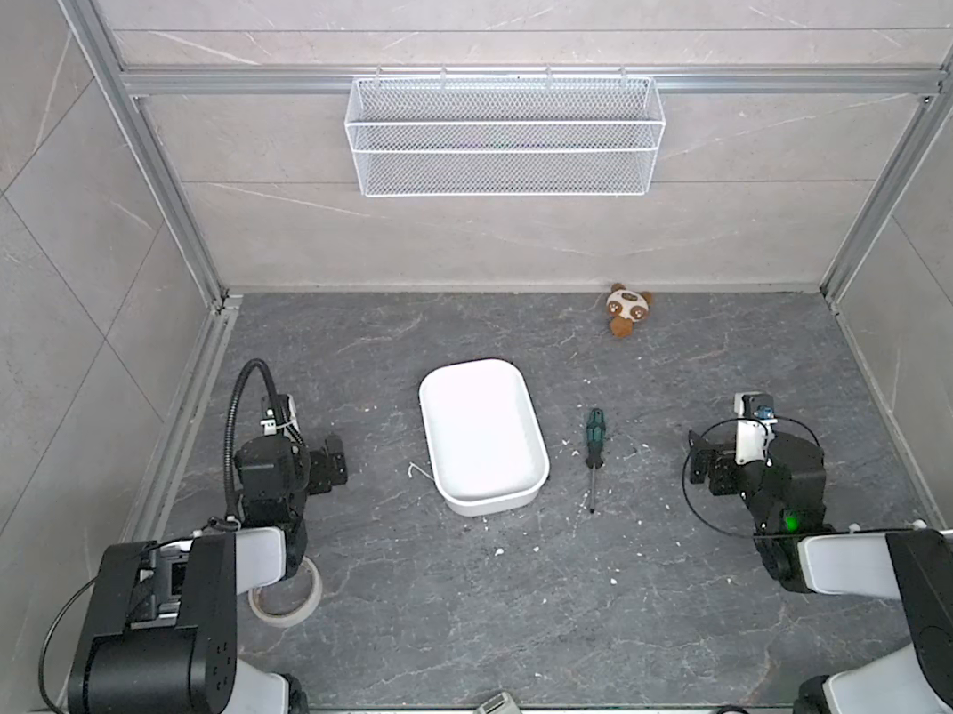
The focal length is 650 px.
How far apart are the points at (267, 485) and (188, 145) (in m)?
0.61
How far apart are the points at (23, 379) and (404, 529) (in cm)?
50.9
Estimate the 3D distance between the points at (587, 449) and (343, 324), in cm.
49.5
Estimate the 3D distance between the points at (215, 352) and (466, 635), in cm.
67.7
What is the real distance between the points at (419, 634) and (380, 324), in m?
0.55
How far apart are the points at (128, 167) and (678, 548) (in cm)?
100.2
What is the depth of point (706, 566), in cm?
89.7
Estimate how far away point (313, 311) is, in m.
1.20
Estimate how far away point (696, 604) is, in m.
0.86
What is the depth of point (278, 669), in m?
0.81
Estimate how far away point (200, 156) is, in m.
1.04
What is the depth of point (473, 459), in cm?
99.4
